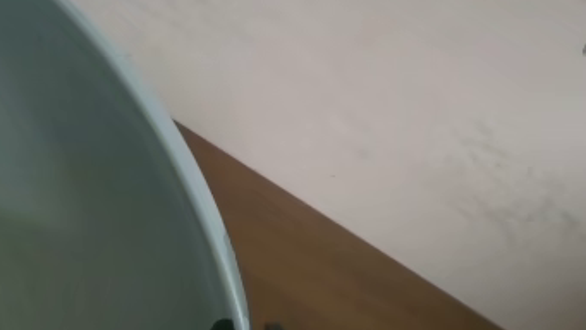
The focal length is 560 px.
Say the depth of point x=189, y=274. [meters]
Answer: 0.102 m
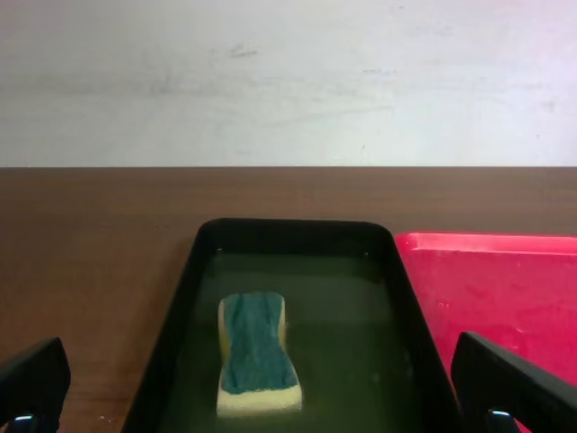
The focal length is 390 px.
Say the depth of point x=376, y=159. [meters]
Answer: 0.632 m
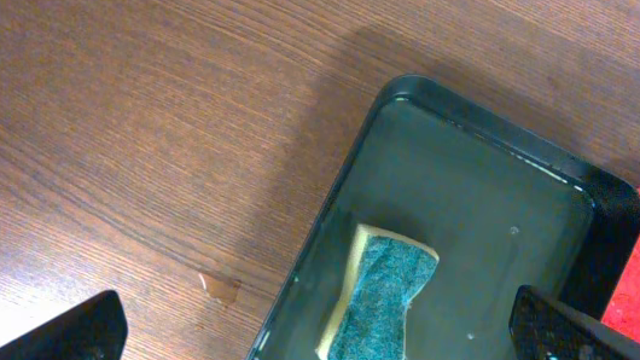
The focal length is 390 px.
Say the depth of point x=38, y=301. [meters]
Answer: 0.274 m
